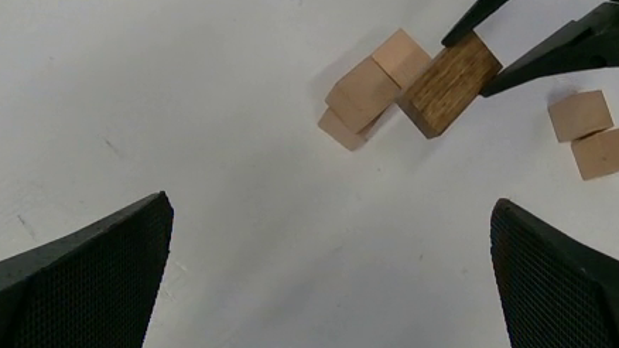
### How far does the block at (434, 101) sit to either side of the jaws (inches)? Format: JSON Positive means right.
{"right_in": 1.9}

### What is the distance between the camera and the block at (434, 101) (inches)? Format: JSON
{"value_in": 11.4}

